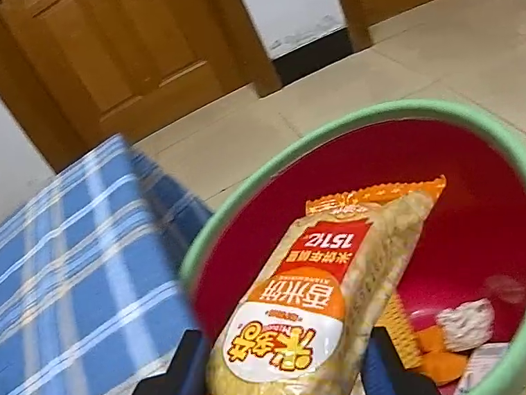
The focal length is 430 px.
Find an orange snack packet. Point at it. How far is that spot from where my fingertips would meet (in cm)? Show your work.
Where the fingertips would meet: at (286, 349), depth ≈ 12.9 cm
Orange snack packet: at (287, 355), depth ≈ 10.5 cm
Ahead = object depth − fingertip depth = 10.5 − 12.9 = -2.4 cm
Right of the fingertips ≈ 0.0 cm
Down from the fingertips ≈ -0.5 cm
Distance = √(ahead² + right² + down²) = √((-2.4)² + 0.0² + (-0.5)²) = 2.5 cm
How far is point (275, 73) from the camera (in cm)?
163.0
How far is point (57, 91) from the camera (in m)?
1.580
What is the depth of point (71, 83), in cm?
158.6
